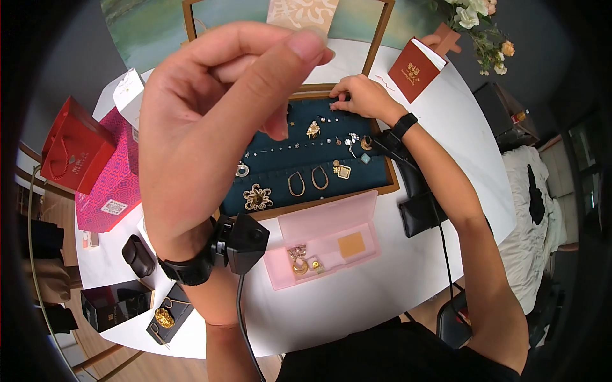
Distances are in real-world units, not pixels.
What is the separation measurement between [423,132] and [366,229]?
0.22 metres

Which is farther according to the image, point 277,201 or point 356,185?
point 356,185

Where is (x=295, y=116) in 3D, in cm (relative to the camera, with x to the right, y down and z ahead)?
(-4.1, -16.6, 37.9)

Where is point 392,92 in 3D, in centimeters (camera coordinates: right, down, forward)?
(22.0, -30.0, 47.6)

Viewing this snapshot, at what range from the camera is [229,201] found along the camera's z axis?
1.073 ft

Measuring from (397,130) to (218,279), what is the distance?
335 millimetres

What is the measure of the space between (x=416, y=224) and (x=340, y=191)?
0.18 m

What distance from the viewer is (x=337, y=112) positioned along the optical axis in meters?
0.40

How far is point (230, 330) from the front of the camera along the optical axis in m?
0.21

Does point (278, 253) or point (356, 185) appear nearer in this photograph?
point (278, 253)

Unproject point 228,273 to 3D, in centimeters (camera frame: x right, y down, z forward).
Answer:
(-9.4, 8.3, 18.6)

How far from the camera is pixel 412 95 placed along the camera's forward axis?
1.495 ft

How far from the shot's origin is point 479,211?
251 millimetres

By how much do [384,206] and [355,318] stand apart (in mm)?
239

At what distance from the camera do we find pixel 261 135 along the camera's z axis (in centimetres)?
35.3

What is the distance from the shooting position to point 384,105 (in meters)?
0.30

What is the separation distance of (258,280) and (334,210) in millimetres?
191

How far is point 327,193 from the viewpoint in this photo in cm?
36.5

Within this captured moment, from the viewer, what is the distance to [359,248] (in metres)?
0.43

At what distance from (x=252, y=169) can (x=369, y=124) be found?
26.6cm
